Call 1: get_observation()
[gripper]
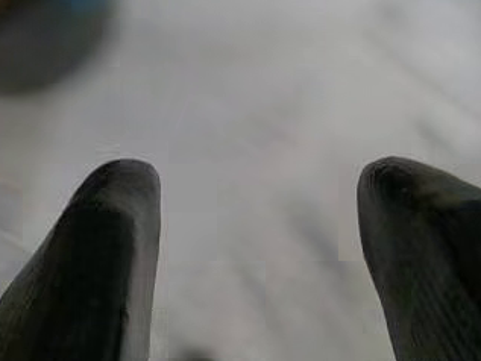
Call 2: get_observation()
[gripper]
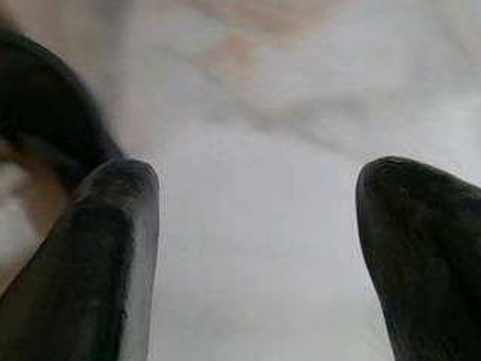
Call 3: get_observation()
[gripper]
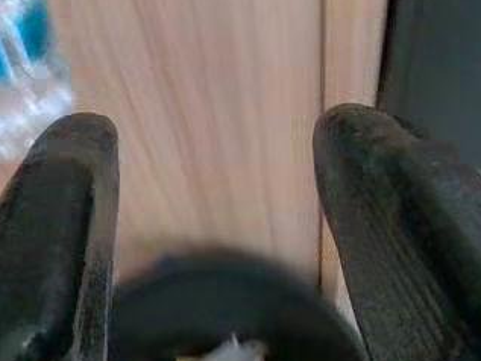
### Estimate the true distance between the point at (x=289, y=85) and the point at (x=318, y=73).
2.1 centimeters.

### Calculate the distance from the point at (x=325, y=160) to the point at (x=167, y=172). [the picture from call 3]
37.7 centimeters.

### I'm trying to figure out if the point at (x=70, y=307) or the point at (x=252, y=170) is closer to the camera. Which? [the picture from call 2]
The point at (x=70, y=307).

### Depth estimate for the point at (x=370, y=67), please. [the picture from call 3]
31.6 centimeters.

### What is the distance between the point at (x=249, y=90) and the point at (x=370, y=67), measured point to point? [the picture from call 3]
7.2 centimeters.

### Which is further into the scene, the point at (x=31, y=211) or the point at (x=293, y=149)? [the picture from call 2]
The point at (x=293, y=149).

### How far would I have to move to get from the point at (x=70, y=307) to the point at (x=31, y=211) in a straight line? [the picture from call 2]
45.0 centimeters.

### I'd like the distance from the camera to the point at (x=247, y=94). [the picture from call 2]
74.2 centimeters.

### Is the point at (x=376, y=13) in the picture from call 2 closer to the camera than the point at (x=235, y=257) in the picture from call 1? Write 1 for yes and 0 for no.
0

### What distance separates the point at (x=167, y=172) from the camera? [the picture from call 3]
46.8 centimeters.

